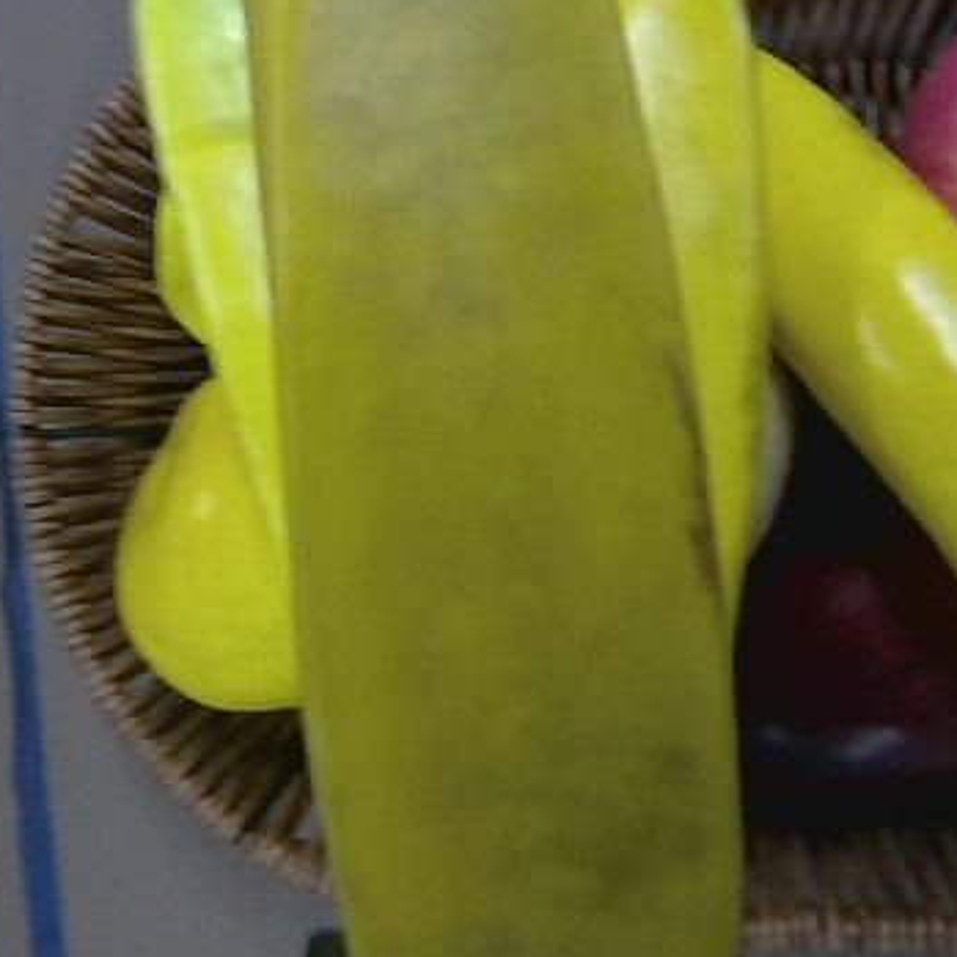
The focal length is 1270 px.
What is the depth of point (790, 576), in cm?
25.0
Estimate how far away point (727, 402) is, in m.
0.21
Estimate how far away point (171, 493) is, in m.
0.27
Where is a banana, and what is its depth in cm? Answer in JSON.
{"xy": [512, 622], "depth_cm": 11.4}
